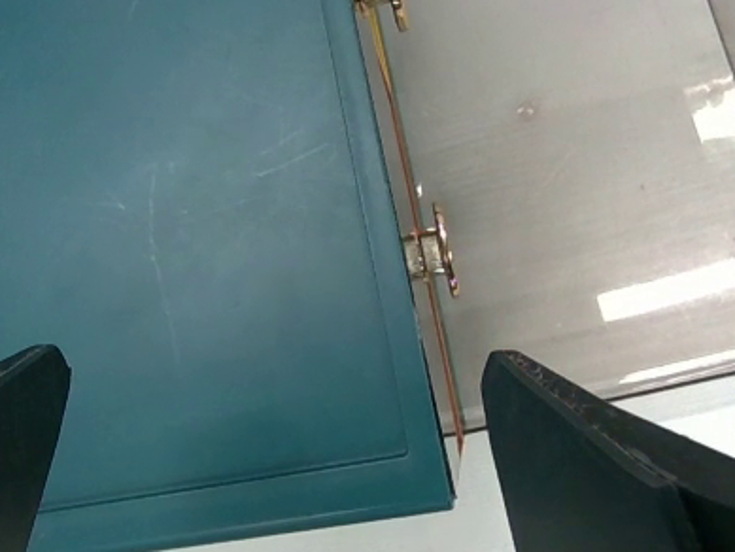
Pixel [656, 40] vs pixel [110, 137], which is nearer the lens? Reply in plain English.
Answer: Pixel [110, 137] is the nearer one.
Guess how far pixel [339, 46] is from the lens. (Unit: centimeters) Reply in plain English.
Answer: 20.2 centimetres.
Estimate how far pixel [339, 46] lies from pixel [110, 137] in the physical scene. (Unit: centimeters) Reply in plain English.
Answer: It's about 7.1 centimetres.
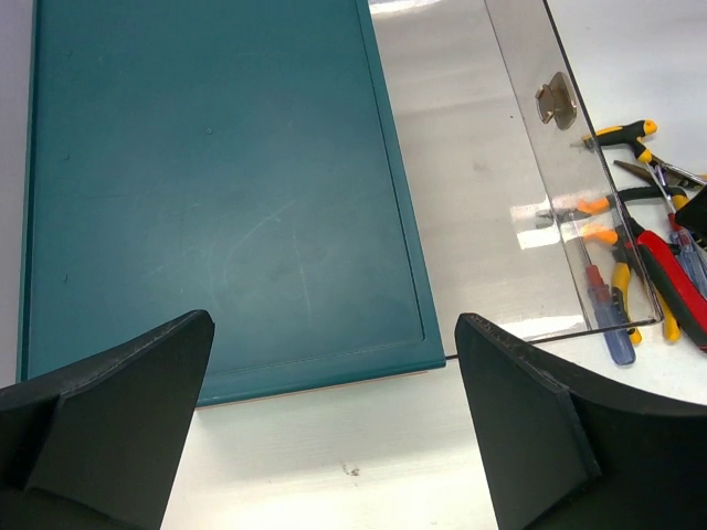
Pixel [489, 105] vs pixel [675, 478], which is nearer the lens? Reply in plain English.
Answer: Pixel [675, 478] is the nearer one.
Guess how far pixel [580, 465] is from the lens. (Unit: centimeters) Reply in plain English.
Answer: 7.1 centimetres.
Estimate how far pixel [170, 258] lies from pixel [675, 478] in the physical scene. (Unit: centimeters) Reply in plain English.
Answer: It's about 24.5 centimetres.
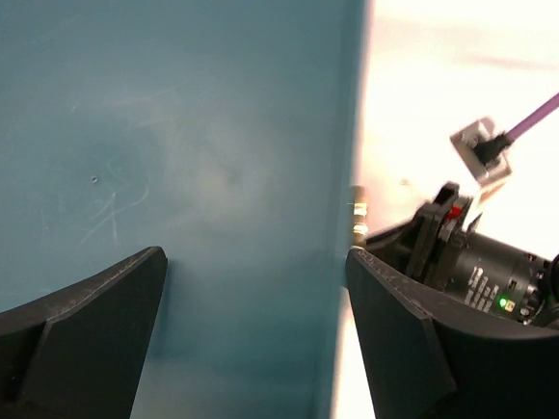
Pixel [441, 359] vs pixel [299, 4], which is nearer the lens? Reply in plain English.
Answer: Pixel [441, 359] is the nearer one.
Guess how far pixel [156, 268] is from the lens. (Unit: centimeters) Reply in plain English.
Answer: 14.0 centimetres.
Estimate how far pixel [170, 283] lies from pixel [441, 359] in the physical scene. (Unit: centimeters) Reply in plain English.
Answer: It's about 11.8 centimetres.
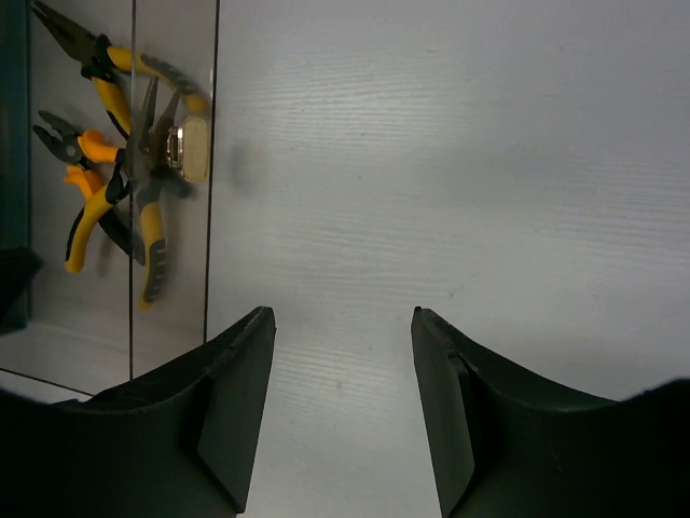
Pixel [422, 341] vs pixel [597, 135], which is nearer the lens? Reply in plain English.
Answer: Pixel [422, 341] is the nearer one.
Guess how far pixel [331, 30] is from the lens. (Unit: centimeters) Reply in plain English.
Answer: 25.8 centimetres.
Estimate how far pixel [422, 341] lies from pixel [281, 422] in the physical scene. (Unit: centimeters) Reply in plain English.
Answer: It's about 21.1 centimetres.
